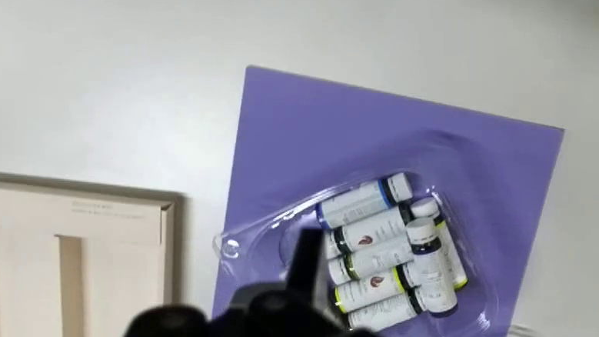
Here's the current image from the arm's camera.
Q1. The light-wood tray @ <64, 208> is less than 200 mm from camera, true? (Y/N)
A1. N.

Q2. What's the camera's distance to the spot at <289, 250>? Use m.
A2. Around 0.494 m.

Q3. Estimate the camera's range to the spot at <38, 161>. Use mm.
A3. Around 526 mm.

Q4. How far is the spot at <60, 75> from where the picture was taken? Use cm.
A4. Around 50.4 cm.

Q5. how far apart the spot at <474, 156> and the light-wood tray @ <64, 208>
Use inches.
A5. Around 13.4 in.

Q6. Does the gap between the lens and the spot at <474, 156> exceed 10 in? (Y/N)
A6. Y.

